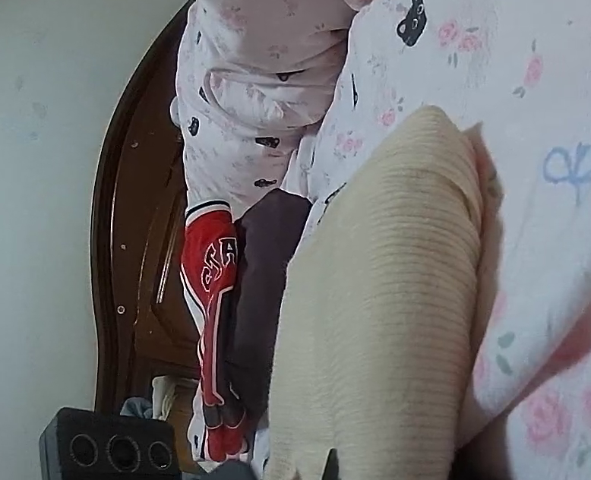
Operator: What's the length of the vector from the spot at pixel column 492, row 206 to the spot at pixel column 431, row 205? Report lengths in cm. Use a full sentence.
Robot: In the real scene, the spot at pixel column 492, row 206 and the spot at pixel column 431, row 205 are separated by 1.6 centimeters, point to point.
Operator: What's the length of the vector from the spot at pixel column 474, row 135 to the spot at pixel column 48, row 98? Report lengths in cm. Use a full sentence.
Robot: In the real scene, the spot at pixel column 474, row 135 and the spot at pixel column 48, row 98 are separated by 175.1 centimeters, point to point.
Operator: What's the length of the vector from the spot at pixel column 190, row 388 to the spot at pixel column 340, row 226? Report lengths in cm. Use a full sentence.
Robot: In the real scene, the spot at pixel column 190, row 388 and the spot at pixel column 340, row 226 are separated by 145.4 centimeters, point to point.
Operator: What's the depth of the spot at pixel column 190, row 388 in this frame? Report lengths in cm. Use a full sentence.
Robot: The estimated depth of the spot at pixel column 190, row 388 from the camera is 145.4 centimeters.
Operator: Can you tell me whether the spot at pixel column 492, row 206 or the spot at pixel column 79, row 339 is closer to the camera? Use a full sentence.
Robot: Of the spot at pixel column 79, row 339 and the spot at pixel column 492, row 206, the one nearer the lens is the spot at pixel column 492, row 206.
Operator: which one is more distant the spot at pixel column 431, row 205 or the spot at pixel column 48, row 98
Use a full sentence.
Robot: As for the spot at pixel column 431, row 205 and the spot at pixel column 48, row 98, the farther away is the spot at pixel column 48, row 98.
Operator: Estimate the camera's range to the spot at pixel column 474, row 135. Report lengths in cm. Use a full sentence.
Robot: Seen from the camera, the spot at pixel column 474, row 135 lies at a depth of 12.8 centimeters.
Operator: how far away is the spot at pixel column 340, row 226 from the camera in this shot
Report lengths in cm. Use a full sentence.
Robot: The depth of the spot at pixel column 340, row 226 is 12.8 centimeters.
